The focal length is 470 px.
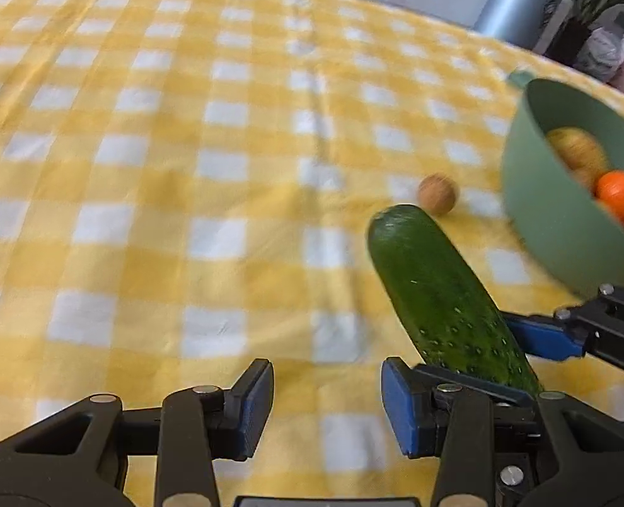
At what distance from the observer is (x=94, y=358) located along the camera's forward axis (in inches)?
7.42

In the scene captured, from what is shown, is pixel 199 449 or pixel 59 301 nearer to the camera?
pixel 199 449

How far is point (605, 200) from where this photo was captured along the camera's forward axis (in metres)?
0.30

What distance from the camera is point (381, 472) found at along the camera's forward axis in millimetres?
191

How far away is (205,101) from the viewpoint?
31.6 cm

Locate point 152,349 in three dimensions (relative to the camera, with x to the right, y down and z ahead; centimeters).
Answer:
(-7.2, 4.3, 19.9)

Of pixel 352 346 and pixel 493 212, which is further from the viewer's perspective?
pixel 493 212

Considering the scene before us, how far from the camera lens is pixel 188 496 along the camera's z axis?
0.203 feet

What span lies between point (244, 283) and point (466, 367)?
11.9 centimetres

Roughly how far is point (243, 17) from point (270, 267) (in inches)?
11.47

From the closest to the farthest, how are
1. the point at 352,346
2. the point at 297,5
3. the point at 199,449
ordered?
the point at 199,449 → the point at 352,346 → the point at 297,5

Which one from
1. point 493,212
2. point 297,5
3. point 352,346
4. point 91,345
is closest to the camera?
point 91,345

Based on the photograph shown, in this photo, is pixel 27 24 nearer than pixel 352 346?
No

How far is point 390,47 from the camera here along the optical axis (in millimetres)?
446

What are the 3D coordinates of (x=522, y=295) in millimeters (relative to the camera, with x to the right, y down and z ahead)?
(137, 27, 283)

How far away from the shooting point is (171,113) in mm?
298

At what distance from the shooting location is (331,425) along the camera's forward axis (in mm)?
199

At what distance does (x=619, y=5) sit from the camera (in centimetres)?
183.6

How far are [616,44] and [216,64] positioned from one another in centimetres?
226.3

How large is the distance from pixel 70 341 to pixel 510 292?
0.25 m

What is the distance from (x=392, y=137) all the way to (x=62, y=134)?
0.24 meters

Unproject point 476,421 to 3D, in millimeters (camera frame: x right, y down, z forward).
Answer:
(32, 33, 84)
